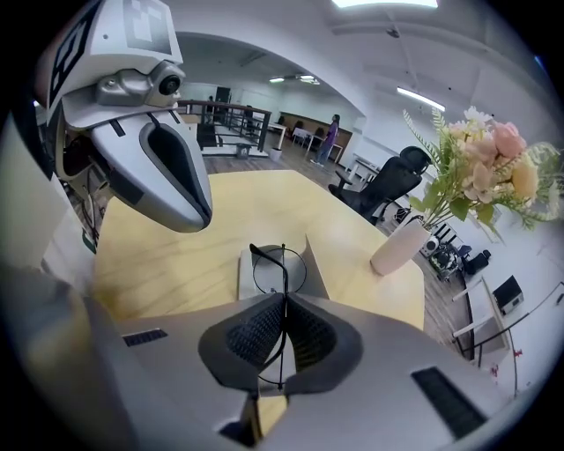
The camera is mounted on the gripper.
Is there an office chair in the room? Yes.
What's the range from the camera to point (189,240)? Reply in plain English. It's 7.0 inches away.
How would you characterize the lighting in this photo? Bright indoor lighting.
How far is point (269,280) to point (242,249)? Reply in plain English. That's roughly 2.5 inches.
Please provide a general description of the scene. A wide-angle wrist camera view shows dark gripper jaws in front of a light wooden table, with another robotic gripper at the upper left. A pale vase of artificial-looking flowers stands on the right side of the table, and a pair of thin-framed glasses appears near the jaws. The background is a spacious indoor area with a black office chair, other furniture and a person in the distance.
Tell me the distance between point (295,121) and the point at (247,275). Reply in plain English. I get 263.6 inches.
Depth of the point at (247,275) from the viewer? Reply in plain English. Its depth is about 5.9 inches.
